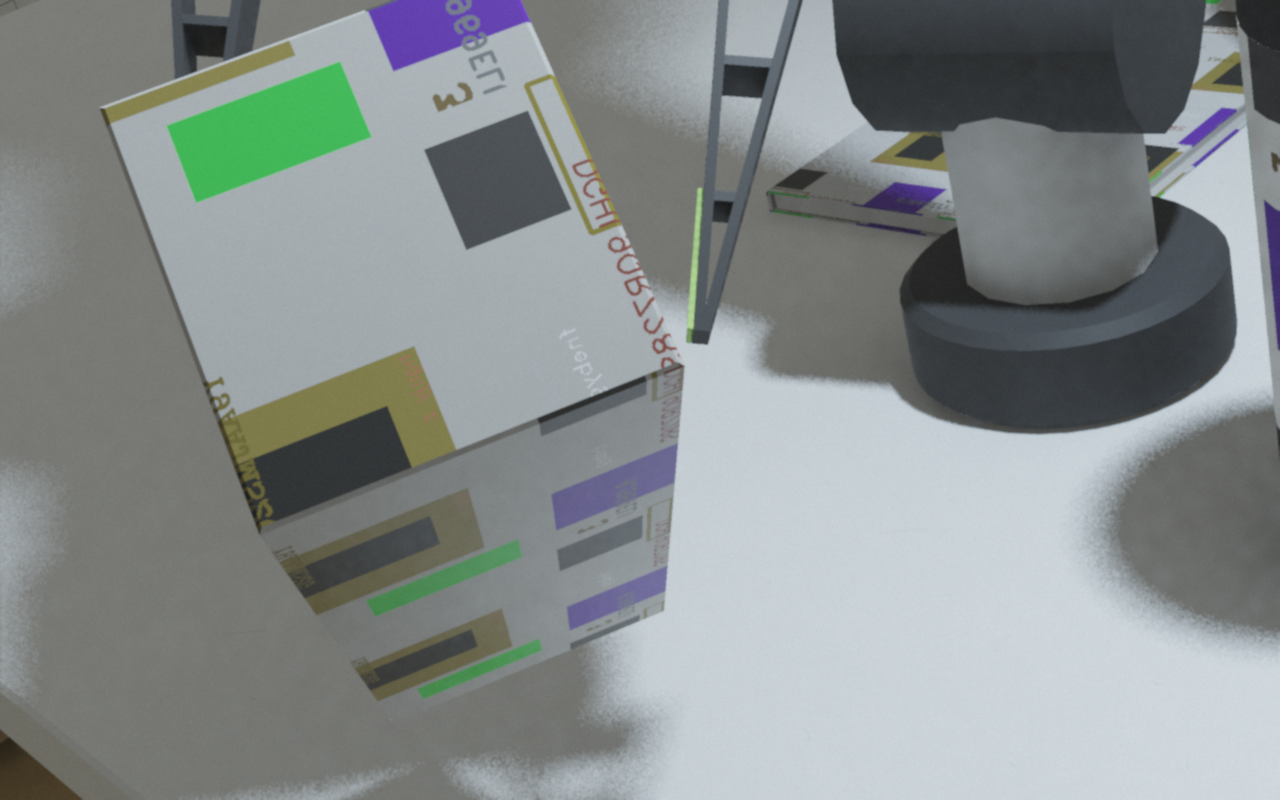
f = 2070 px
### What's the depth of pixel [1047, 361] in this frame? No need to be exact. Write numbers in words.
Sixty-four centimetres.

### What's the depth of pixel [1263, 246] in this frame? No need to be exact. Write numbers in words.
Fifty-three centimetres.

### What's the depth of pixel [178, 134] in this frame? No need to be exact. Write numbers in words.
Thirty-three centimetres.

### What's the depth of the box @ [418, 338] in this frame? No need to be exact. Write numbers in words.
Thirty-two centimetres.

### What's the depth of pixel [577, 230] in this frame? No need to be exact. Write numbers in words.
Thirty-two centimetres.

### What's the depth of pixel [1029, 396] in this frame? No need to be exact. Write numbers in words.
Sixty-five centimetres.

